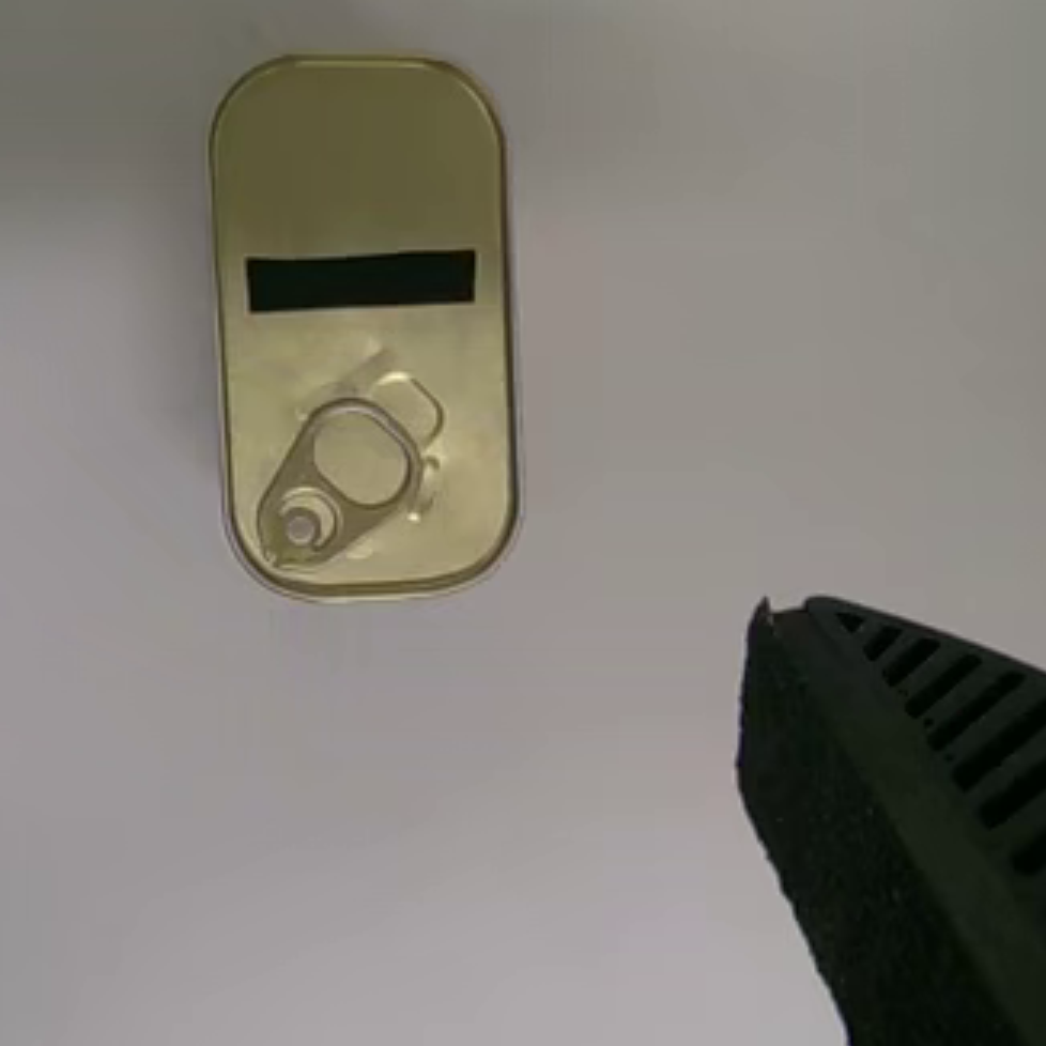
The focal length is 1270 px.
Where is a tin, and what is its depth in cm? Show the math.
Pixel: (370, 322)
Edge pixels: (354, 56), (373, 598)
Span in the image = √((373 - 354)² + (598 - 56)²) = 542 px
Actual span ≈ 10.0 cm
Depth = focal length × actual span / span in the image = 1270 × 10.0 / 542 = 23.4 cm
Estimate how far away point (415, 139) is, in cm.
23.5
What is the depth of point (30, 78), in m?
0.27
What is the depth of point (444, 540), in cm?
24.0
